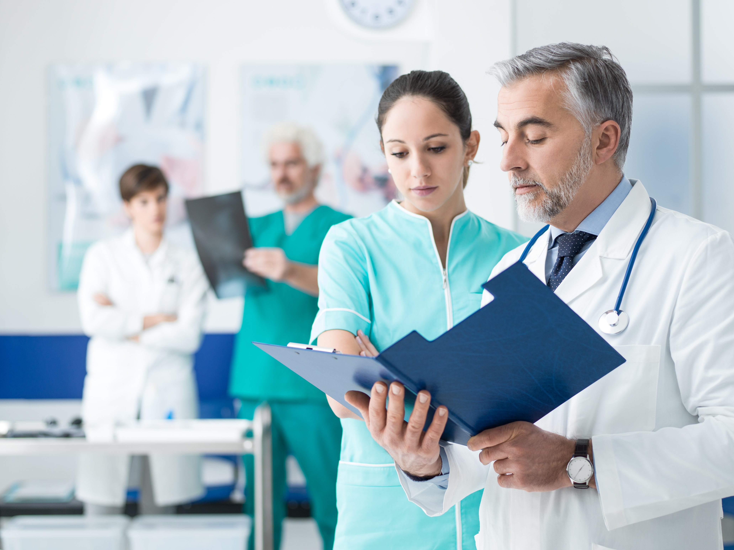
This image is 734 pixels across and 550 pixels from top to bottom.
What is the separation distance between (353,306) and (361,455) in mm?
313

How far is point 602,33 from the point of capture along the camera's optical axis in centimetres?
177

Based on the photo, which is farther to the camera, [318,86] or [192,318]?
[318,86]

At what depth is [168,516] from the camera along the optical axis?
277 centimetres

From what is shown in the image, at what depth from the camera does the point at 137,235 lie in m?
3.00

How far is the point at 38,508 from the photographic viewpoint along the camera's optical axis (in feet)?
9.59

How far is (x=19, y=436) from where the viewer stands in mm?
2383

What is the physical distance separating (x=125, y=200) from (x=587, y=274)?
2500 mm

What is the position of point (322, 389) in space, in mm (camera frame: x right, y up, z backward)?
(-67, -174, -986)

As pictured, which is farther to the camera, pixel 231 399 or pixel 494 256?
pixel 231 399

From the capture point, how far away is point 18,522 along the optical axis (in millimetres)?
2627

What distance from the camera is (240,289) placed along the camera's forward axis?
266cm

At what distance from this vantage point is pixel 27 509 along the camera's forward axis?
291cm

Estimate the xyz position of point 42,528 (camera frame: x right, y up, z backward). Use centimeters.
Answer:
(-132, -103, -262)

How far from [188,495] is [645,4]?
2531mm

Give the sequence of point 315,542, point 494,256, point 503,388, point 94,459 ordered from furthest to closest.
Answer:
point 315,542, point 94,459, point 494,256, point 503,388

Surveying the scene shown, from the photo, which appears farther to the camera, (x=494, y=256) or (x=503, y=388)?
(x=494, y=256)

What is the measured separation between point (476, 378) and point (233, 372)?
2.13 metres

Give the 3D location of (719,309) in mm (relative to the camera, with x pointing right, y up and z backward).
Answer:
(453, -44, -837)

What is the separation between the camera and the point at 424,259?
1359mm

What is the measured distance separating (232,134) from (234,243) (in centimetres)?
117

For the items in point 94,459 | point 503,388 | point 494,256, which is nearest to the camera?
point 503,388

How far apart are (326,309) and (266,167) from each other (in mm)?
2430
